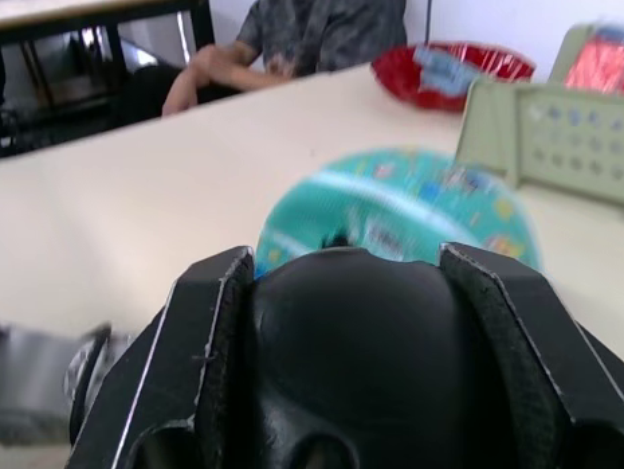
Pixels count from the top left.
<question>Given the spot at column 285, row 235 and the spot at column 318, row 452, return the one closer to the camera.</question>
<answer>It looks like the spot at column 318, row 452 is nearer.</answer>
<question>Estimate the distance between the camera and the spot at column 396, row 323.</question>
<answer>Around 7.3 cm.</answer>
<question>Is the spot at column 271, row 389 less than 4 cm away from where the picture was taken?</question>
<answer>No</answer>
<question>Is the separation between the spot at column 316, row 49 and the camera under 300 cm?</question>
<answer>Yes</answer>
<question>So how far away from us is the spot at column 392, row 8 in this picture?</question>
<answer>About 112.1 cm from the camera.</answer>
<question>Less than 13 cm between the lens and the spot at column 424, row 466?</question>
<answer>Yes</answer>
<question>Roughly how far is the spot at column 424, row 466 from the spot at column 271, row 389 in the actual scene?</question>
<answer>Roughly 2.1 cm in a straight line.</answer>
<question>Based on this photo, what's the distance between the spot at column 285, row 235 and the spot at column 392, row 8?</question>
<answer>About 92.7 cm.</answer>
